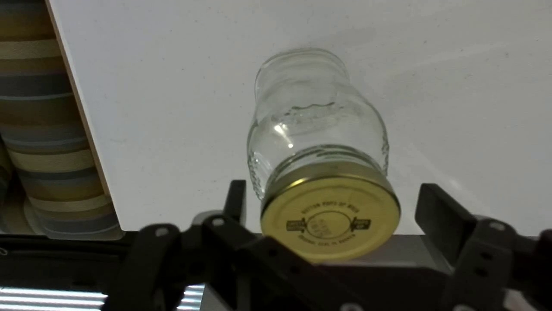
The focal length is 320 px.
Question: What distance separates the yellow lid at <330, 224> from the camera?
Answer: About 16.8 centimeters

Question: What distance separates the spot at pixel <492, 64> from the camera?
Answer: About 28.7 centimeters

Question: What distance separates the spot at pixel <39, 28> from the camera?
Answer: About 31.8 centimeters

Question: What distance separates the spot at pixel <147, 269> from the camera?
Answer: About 9.0 centimeters

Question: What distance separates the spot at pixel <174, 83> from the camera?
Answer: About 29.4 centimeters

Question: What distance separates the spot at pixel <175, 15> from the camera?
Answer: About 26.3 centimeters

